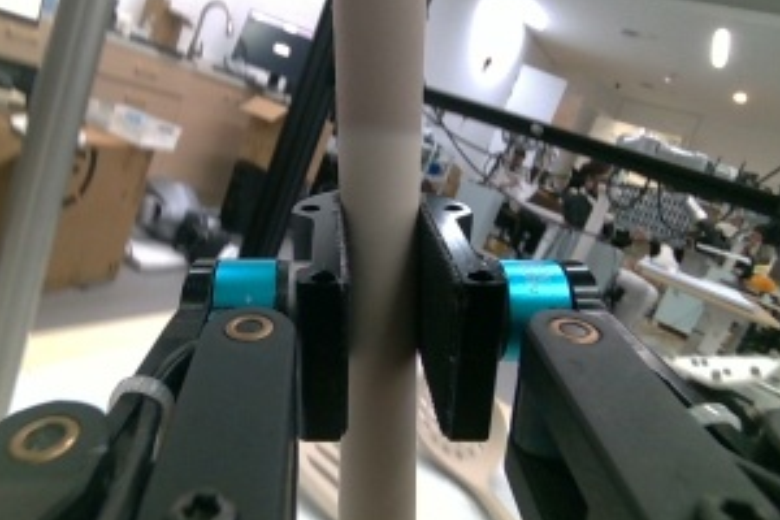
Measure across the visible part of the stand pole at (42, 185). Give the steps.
Physical size ≈ 1.9 cm
Edges: (13, 178), (63, 190)
Apparent size = √((63 - 13)² + (190 - 178)²) = 51 px
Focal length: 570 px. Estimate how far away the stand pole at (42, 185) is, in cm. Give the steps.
Depth = focal length · physical size / apparent size = 570 · 1.9 / 51 = 21.2 cm
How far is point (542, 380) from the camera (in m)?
0.068
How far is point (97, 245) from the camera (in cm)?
194.2
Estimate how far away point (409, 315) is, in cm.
9.7
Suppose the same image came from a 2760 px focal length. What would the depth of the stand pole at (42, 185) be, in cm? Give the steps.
Depth = focal length · physical size / apparent size = 2760 · 1.9 / 51 = 102.8 cm
